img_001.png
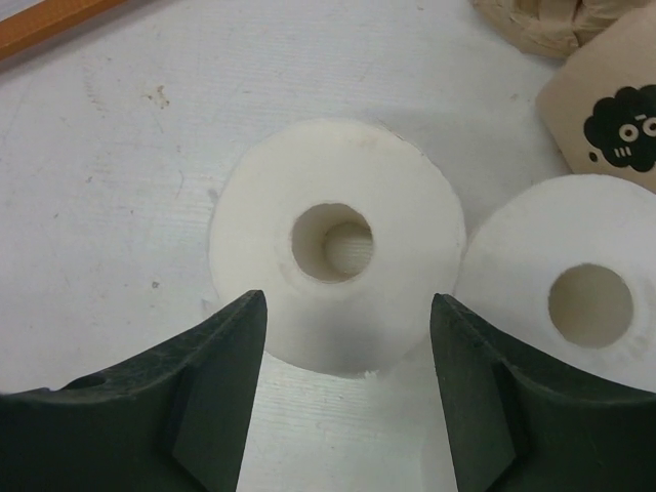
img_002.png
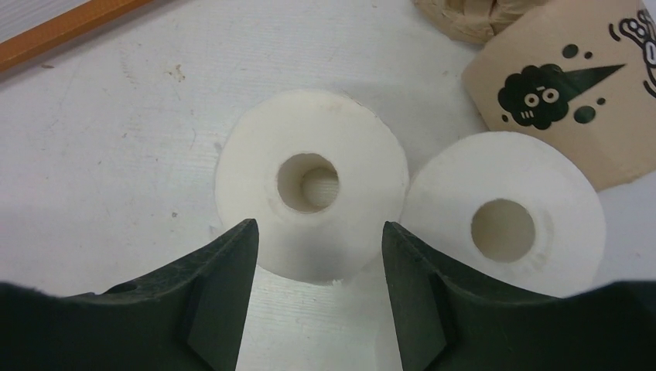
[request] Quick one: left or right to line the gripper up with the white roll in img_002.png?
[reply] Right.
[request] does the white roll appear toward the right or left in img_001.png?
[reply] Right.
